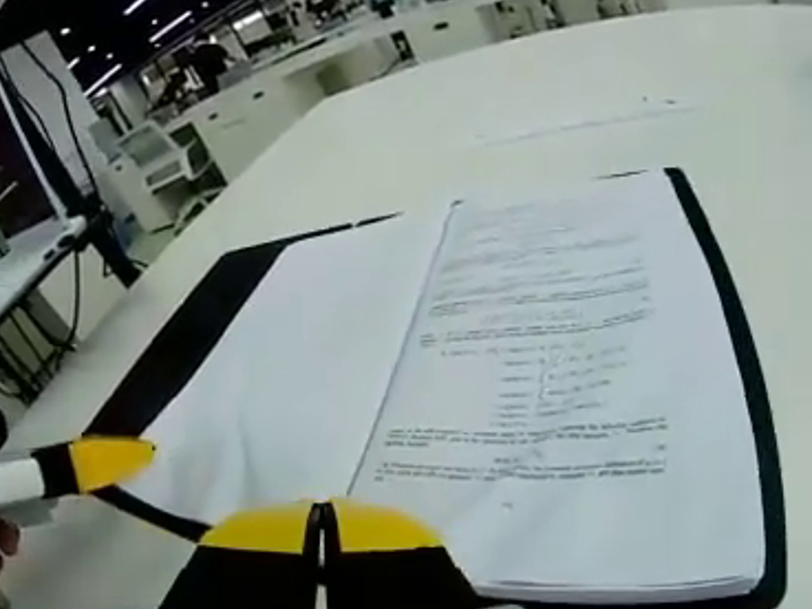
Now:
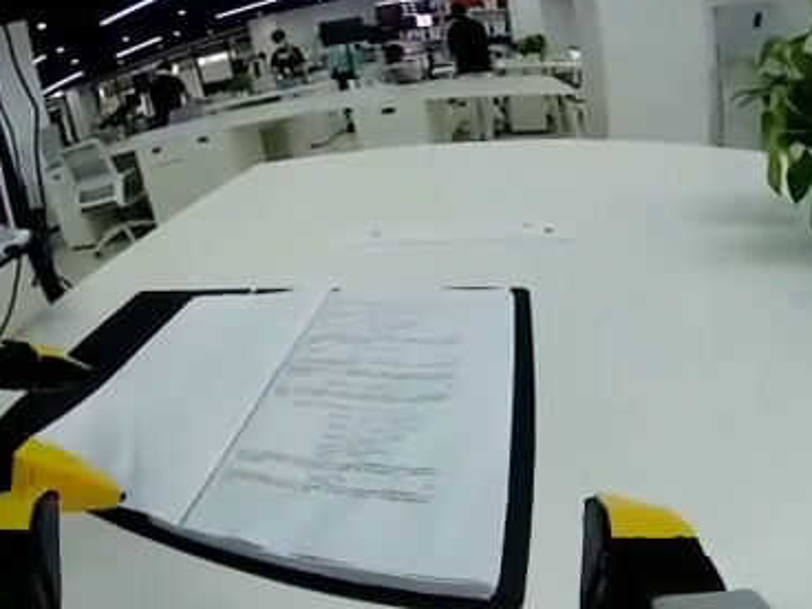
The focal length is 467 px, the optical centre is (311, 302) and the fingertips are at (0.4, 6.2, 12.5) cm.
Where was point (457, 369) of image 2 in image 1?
[647, 274]
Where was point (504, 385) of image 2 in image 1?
[706, 288]
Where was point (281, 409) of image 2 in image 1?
[432, 366]
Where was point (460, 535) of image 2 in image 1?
[715, 510]
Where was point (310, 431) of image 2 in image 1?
[479, 391]
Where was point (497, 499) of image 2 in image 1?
[745, 453]
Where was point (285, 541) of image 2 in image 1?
[482, 562]
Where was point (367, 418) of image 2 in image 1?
[552, 359]
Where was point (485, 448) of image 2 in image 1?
[712, 378]
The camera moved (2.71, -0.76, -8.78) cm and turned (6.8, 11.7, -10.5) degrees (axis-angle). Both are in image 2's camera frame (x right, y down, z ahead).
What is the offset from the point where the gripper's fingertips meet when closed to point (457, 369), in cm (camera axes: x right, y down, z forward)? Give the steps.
In image 1: (647, 274)
Lens distortion: too large to triangulate
Depth ~ 32.6 cm
Right of the camera ~ 10.7 cm
Down from the camera ~ 4.9 cm
From the fingertips = (right, down, depth) - fingertips = (10.7, 4.9, 32.6) - (0.4, 6.2, 12.5) = (10.3, -1.3, 20.1) cm
Is that point where the fingertips would close? no
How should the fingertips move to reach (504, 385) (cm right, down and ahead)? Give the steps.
In image 1: (706, 288)
Lens distortion: too large to triangulate
Depth ~ 30.2 cm
Right of the camera ~ 13.4 cm
Down from the camera ~ 5.7 cm
From the fingertips = (right, down, depth) - fingertips = (13.4, 5.7, 30.2) - (0.4, 6.2, 12.5) = (13.0, -0.5, 17.7) cm
Is that point where the fingertips would close? no
